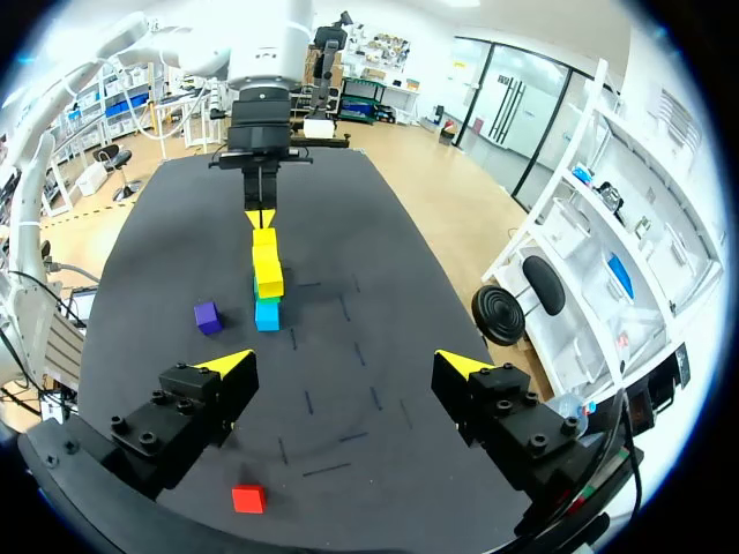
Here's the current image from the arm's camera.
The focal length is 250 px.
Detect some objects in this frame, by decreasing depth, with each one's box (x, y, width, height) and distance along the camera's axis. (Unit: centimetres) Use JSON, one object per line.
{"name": "black office chair", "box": [472, 256, 94, 90], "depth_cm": 95.3}
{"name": "yellow block", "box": [245, 209, 31, 20], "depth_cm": 31.1}
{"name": "yellow block", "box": [253, 227, 24, 20], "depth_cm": 30.6}
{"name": "blue cube", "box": [255, 300, 24, 31], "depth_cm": 29.9}
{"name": "yellow block", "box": [253, 245, 25, 20], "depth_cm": 28.6}
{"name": "purple cube", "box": [194, 301, 29, 34], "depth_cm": 27.1}
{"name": "yellow block", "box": [254, 260, 30, 39], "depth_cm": 26.8}

